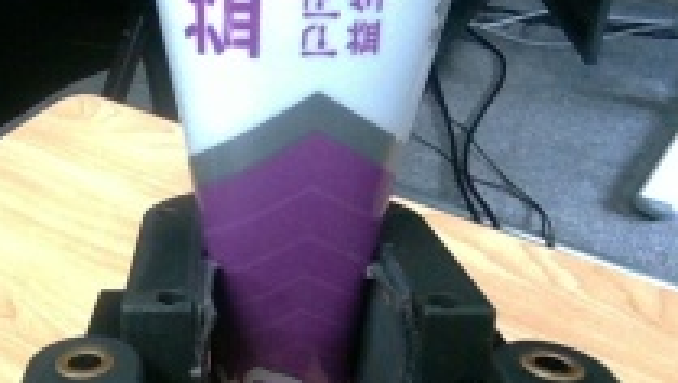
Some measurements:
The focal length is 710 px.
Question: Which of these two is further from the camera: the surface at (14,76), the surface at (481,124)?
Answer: The surface at (481,124) lies farther out.

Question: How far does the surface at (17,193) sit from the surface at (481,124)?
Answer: approx 123.9 centimeters

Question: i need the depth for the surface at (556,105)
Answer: It's 162.7 centimeters away.

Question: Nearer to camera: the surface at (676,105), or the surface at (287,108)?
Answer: It looks like the surface at (287,108) is nearer.

